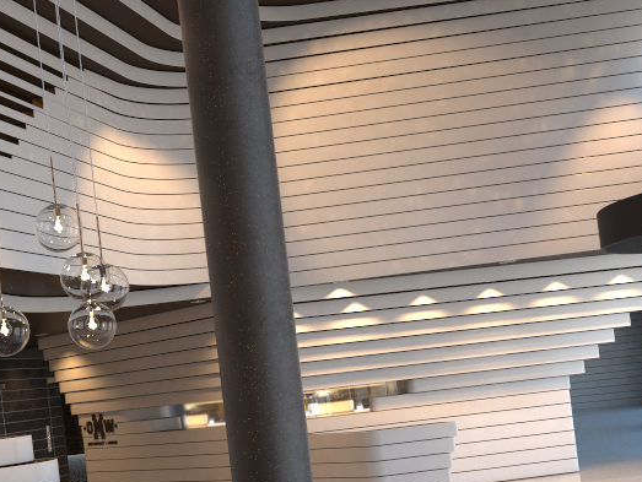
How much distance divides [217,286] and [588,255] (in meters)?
9.44

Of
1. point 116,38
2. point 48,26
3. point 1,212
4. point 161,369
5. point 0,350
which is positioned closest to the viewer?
point 0,350

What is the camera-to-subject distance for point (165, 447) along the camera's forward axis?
15.0 m

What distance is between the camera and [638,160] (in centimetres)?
1297

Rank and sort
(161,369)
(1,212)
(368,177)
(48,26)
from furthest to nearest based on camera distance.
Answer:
(161,369)
(368,177)
(48,26)
(1,212)

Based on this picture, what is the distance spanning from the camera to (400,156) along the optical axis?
13.0 metres

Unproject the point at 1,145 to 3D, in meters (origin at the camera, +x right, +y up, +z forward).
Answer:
(-2.89, 0.87, 9.73)

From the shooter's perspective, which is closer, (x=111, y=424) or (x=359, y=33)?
(x=359, y=33)

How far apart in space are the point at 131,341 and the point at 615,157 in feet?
22.3

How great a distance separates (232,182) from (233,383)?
91cm

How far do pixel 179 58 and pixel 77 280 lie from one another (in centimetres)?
961

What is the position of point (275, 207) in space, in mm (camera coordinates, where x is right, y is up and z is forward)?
(-211, 150, 5009)

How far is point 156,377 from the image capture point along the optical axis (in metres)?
14.9

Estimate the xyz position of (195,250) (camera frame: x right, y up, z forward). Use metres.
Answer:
(-1.49, -0.12, 12.87)

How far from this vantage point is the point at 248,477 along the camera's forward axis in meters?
4.79

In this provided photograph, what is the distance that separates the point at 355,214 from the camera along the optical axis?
12959mm

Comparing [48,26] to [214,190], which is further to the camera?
[48,26]

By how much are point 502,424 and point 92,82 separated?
267 inches

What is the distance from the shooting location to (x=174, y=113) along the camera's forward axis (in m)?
13.0

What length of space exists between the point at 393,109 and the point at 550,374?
13.3 feet

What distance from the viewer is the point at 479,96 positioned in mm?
13097

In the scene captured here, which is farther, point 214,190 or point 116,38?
point 116,38

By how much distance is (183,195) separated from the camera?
1293cm
